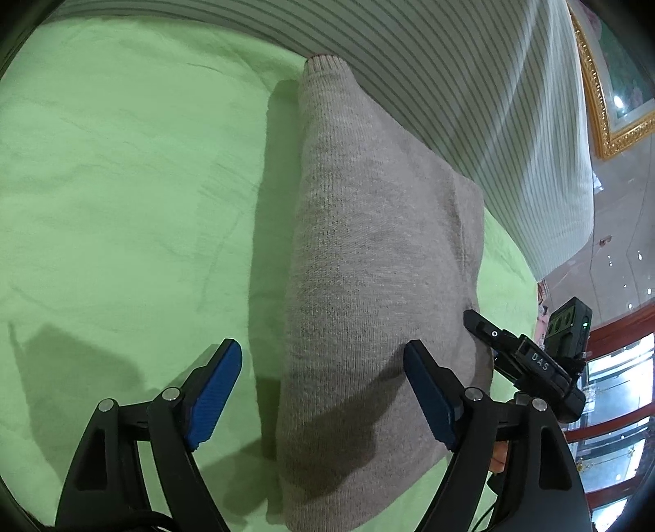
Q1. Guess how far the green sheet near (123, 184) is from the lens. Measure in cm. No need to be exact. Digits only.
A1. 10

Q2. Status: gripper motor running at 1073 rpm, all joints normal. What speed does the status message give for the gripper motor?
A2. 1073 rpm

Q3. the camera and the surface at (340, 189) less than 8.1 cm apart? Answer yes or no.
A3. no

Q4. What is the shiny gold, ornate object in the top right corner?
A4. A picture frame

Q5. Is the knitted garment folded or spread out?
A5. Folded

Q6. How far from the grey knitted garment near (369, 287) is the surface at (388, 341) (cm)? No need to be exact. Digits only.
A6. 3

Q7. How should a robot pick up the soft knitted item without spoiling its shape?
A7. Grip it gently through all its layers and lift it slowly while keeping it supported.

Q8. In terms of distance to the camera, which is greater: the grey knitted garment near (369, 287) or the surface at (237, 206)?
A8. surface at (237, 206)

